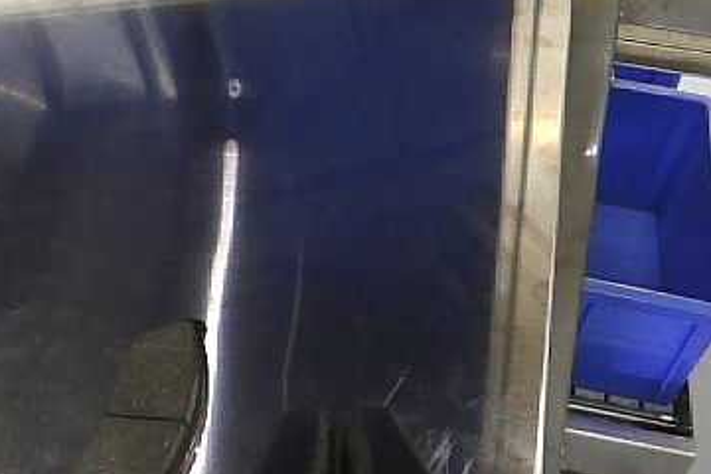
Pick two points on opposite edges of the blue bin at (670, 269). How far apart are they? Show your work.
Real span: about 36.9 cm
Endpoints: (654, 401), (692, 96)
Span in pixels = sqrt((692 - 654)^2 + (401 - 96)^2) = 307 px
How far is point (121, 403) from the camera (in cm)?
37.4
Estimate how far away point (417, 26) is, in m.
0.575
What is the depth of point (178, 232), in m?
0.461
